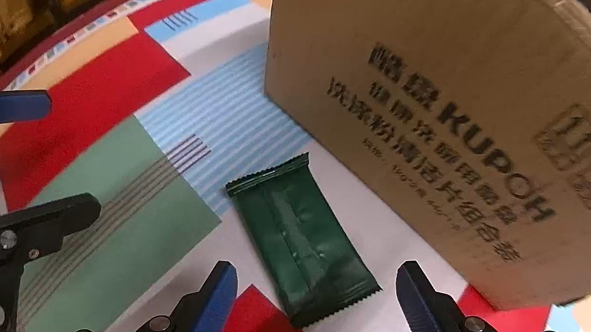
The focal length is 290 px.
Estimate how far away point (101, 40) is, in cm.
20.8
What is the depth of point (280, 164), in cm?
18.6
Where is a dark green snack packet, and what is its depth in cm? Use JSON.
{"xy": [303, 239], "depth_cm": 15.9}
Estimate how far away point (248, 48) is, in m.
0.230
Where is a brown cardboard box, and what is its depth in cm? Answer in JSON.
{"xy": [478, 95], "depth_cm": 9.1}
